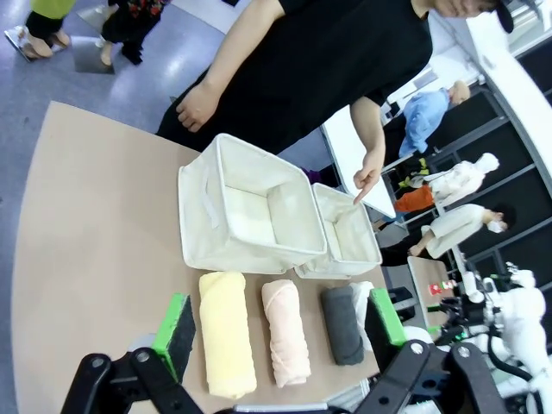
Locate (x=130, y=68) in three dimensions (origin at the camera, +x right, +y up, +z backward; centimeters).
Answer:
(-94.5, 94.1, -175.7)

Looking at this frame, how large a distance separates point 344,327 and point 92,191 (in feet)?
2.06

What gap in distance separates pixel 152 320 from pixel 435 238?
219.0cm

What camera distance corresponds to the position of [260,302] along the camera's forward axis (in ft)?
2.09

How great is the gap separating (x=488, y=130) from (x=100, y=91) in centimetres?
494.3

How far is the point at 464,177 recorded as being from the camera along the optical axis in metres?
2.76

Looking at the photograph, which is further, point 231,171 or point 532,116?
point 532,116

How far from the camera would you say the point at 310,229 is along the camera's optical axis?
70.4 centimetres

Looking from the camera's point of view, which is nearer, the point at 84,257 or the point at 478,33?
the point at 84,257

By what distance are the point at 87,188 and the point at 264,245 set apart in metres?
0.31

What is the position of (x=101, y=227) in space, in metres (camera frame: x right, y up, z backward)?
(-0.276, -0.024, -0.447)

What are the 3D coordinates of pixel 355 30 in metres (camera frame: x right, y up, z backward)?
(0.173, 0.388, -0.577)

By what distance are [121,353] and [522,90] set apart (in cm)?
529.4

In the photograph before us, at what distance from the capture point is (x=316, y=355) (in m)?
0.69

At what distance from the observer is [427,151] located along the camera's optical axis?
4687mm

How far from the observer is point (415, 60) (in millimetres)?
651

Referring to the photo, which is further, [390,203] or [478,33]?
[478,33]

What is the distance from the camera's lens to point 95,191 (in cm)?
46.2

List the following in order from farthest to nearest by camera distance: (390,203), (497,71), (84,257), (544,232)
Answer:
(497,71) > (544,232) > (390,203) > (84,257)

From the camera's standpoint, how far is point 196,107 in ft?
2.08

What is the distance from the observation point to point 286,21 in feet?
1.92

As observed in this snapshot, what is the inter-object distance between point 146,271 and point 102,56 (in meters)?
1.76

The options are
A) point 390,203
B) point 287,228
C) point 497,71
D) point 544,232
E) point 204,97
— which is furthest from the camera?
point 497,71
